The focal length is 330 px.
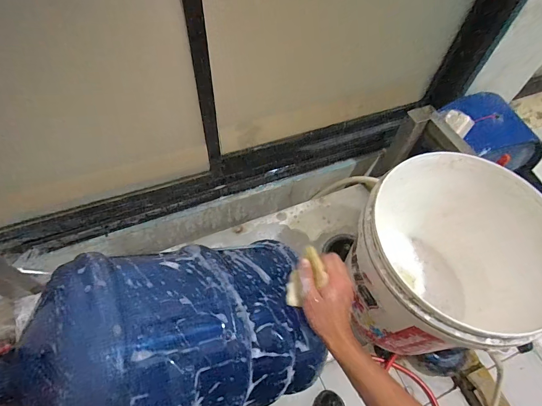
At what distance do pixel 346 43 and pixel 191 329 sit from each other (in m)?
1.132

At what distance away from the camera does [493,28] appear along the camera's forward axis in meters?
0.795

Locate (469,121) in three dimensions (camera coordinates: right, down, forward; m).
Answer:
(0.493, -0.204, 0.827)

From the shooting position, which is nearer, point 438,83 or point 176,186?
point 176,186

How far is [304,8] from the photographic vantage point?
1222 millimetres

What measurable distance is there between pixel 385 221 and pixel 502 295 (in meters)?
0.272

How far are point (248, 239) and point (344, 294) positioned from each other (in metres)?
0.373

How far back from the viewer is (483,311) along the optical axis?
2.229 ft

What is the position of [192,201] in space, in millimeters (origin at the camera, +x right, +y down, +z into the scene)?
(-203, -3, 866)

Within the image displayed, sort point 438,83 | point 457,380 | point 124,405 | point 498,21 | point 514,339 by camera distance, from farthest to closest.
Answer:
1. point 457,380
2. point 438,83
3. point 498,21
4. point 514,339
5. point 124,405

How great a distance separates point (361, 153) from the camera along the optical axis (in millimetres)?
1005

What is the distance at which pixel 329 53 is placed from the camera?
4.113ft

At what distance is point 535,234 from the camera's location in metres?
0.544

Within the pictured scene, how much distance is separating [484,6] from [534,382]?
1407 mm

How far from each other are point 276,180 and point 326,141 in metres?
0.185

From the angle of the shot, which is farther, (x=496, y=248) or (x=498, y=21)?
(x=498, y=21)

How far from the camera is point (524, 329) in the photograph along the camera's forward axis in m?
0.613

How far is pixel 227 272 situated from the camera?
0.467 meters

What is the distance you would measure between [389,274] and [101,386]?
0.372 m

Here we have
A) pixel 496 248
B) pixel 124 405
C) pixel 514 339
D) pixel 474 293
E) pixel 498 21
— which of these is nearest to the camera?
pixel 124 405

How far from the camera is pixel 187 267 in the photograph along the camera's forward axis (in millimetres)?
453

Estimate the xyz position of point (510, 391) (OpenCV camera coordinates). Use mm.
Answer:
(992, 781, 1378)
